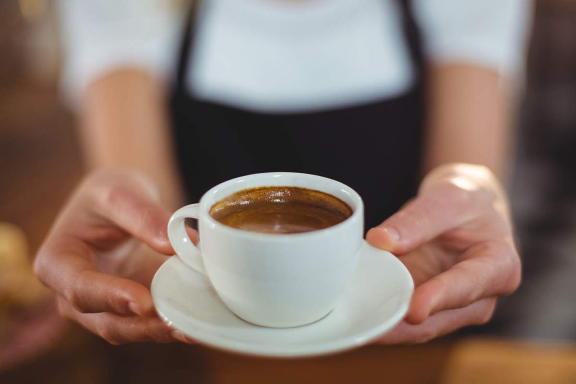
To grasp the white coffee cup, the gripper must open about 8.2 cm.
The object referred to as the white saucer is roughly 13.5 cm long.
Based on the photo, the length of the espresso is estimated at 8.1 cm.
